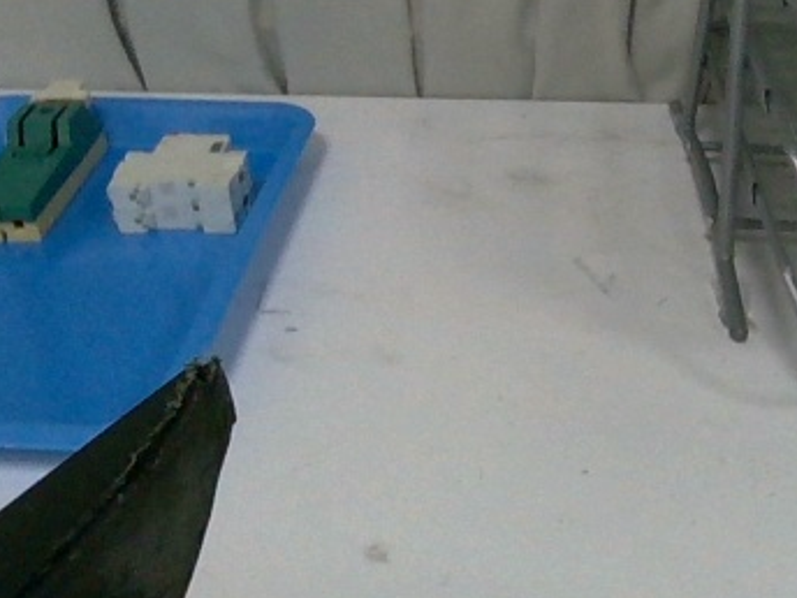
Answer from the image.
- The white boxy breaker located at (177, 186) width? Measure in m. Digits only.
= 0.085
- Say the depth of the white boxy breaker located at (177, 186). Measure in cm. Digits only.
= 56.8
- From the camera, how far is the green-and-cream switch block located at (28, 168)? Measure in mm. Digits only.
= 590
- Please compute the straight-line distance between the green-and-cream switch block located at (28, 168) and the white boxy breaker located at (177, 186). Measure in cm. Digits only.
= 10.6
